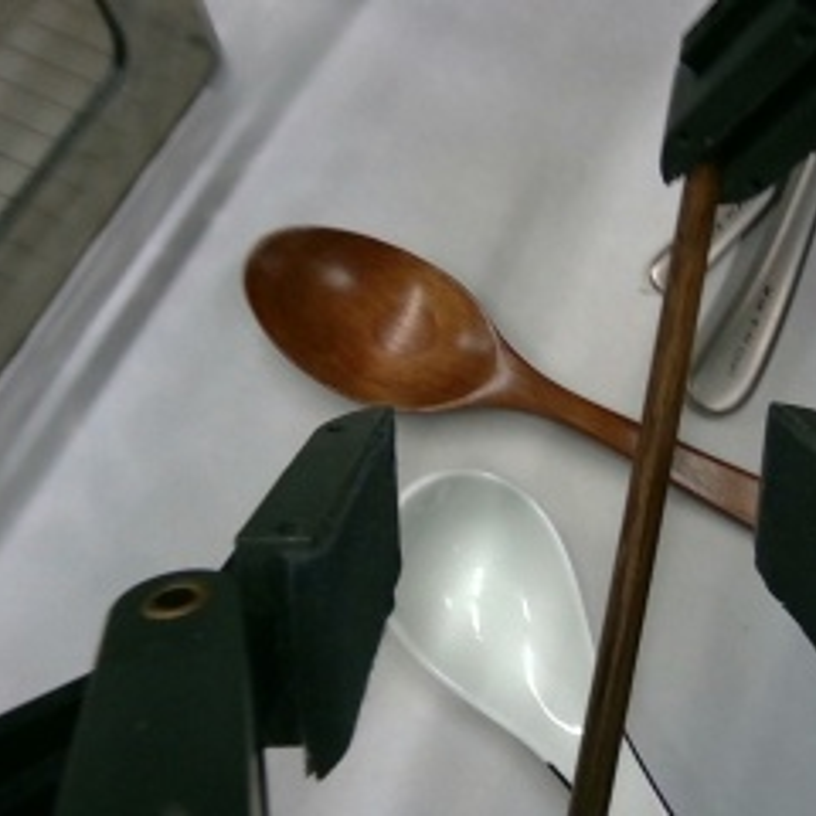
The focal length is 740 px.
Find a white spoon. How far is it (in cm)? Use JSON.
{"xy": [487, 620], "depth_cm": 16.8}
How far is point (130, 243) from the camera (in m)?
0.20
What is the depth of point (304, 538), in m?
0.07
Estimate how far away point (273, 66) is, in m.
0.22
